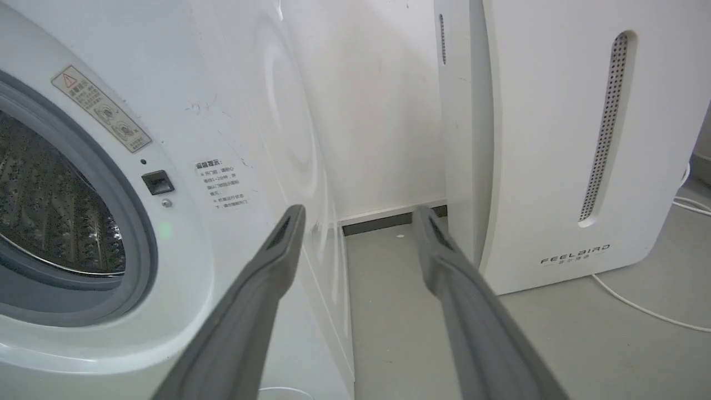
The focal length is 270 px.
The surface at (x=400, y=19) lies at roughly 25.3 in from the camera.
Measured from the camera, the surface at (x=245, y=121) is 9.4 in away.
Depth comparison of the surface at (x=363, y=48) and the surface at (x=268, y=79): the farther is the surface at (x=363, y=48).
Of the surface at (x=531, y=318) and the surface at (x=178, y=190), the camera is closer to the surface at (x=178, y=190).
Looking through the camera, the surface at (x=513, y=108) is about 14.9 in away.
